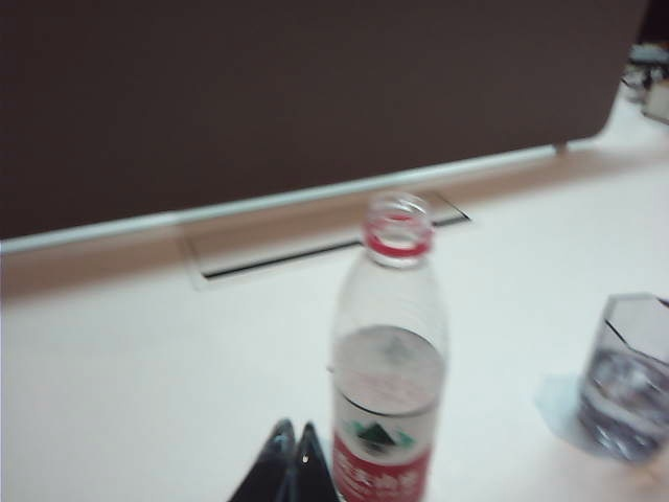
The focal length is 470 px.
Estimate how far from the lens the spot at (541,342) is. 46.7 centimeters.
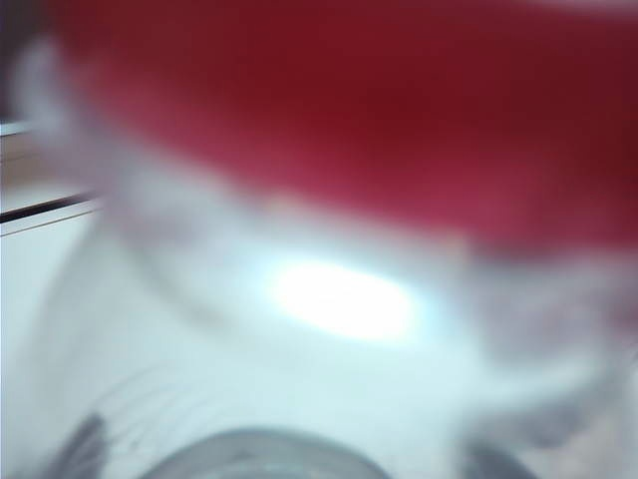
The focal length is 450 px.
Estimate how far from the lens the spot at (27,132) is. 44.5 centimeters.
